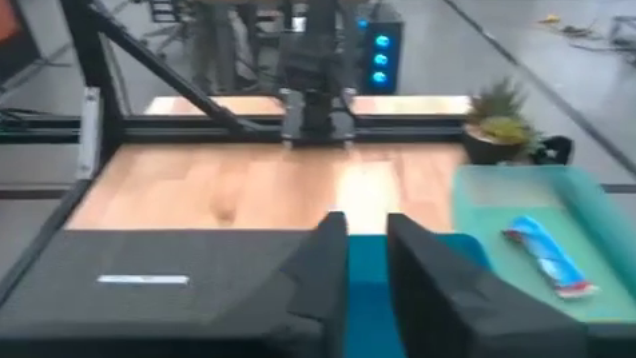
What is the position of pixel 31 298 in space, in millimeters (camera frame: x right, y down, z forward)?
(-324, 135, 498)

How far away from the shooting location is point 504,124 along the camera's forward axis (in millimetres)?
666

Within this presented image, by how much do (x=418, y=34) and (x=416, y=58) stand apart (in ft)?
2.101

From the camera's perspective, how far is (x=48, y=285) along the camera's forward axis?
514 mm

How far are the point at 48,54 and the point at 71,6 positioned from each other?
10.884 feet

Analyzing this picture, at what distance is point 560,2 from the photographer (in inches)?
177.23

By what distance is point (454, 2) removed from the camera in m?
4.684

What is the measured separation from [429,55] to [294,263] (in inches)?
142.30

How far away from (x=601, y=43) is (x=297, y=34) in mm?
3981

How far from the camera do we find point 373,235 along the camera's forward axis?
481 millimetres

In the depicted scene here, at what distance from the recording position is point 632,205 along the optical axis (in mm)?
1934

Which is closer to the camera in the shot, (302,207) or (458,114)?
(302,207)

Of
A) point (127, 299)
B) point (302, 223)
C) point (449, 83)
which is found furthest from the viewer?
point (449, 83)

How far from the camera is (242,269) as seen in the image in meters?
0.534

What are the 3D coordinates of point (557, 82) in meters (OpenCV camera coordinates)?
(1.718, -0.694, 3.025)

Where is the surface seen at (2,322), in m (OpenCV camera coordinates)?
(-0.339, 0.154, 0.474)

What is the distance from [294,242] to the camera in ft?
1.878

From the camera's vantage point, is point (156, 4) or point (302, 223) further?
point (156, 4)

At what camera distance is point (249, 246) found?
0.566 meters

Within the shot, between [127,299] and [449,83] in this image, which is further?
[449,83]

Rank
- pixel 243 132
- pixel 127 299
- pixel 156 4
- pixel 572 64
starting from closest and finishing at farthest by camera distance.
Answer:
pixel 127 299
pixel 243 132
pixel 156 4
pixel 572 64

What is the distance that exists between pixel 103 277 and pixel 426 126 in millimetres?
569

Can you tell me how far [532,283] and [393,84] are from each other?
2514 mm
